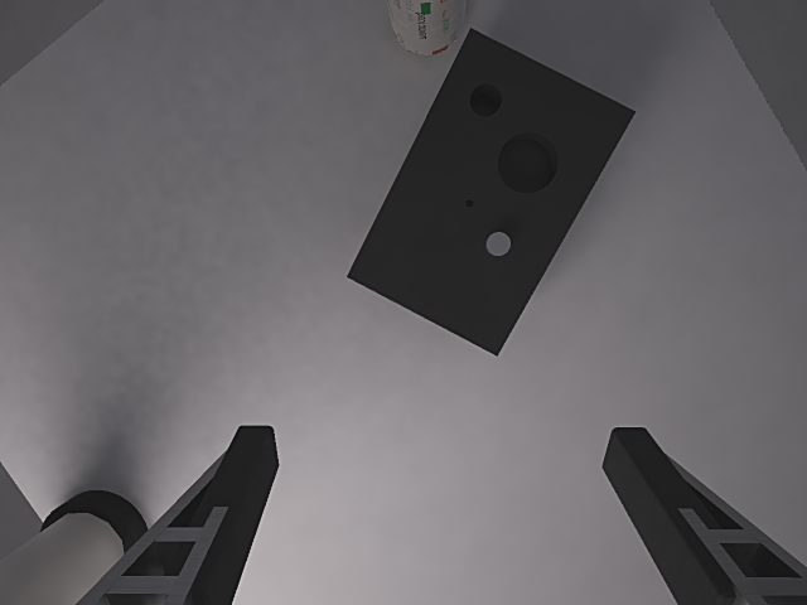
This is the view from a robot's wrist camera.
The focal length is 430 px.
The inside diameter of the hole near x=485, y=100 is 19 millimetres.
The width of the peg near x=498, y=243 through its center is 14 millimetres.
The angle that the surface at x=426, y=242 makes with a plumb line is 90 degrees.
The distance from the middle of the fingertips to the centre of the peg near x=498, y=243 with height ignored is 62 millimetres.
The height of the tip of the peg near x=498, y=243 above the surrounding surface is 8 millimetres.
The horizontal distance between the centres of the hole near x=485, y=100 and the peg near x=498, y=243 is 85 millimetres.
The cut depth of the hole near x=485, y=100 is 18 millimetres.
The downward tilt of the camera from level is 82 degrees.
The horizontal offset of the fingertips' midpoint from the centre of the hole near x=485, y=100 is 139 millimetres.
